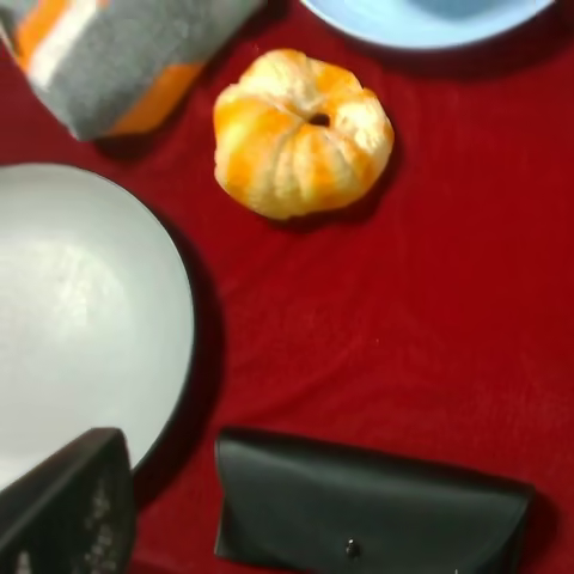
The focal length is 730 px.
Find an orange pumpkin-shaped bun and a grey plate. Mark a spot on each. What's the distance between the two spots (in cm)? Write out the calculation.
Orange pumpkin-shaped bun: at (305, 133), depth ≈ 42.6 cm
Grey plate: at (72, 324), depth ≈ 45.8 cm
Gap across the image ≈ 18.7 cm
Depth gap = 45.8 - 42.6 = 3.2 cm
Straight-line distance = √(gap across the image² + depth gap²) = √(18.7² + 3.2²) = 19.0 cm
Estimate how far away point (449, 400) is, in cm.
42.7
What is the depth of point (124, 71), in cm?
45.0
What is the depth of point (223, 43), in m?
0.480
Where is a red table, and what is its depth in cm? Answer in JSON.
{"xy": [538, 275], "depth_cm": 43.4}
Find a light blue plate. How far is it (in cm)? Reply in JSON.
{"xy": [419, 18], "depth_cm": 46.7}
